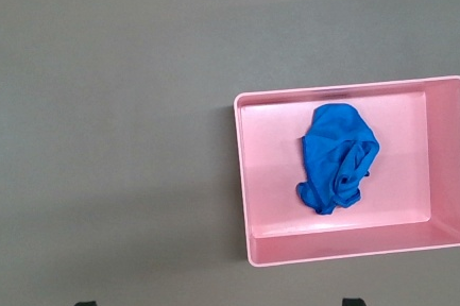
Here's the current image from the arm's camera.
Prompt: Sweeping sideways from the photo's centre, which direction gets you to the edge without ever passing the cloth seen at (336, 159), left or right?
Response: left

Prompt: Suppose the bin seen at (447, 168) and a cup placed at the exact middle of the image trade positions. Which way does the bin seen at (447, 168) travel, right or left?
Response: left

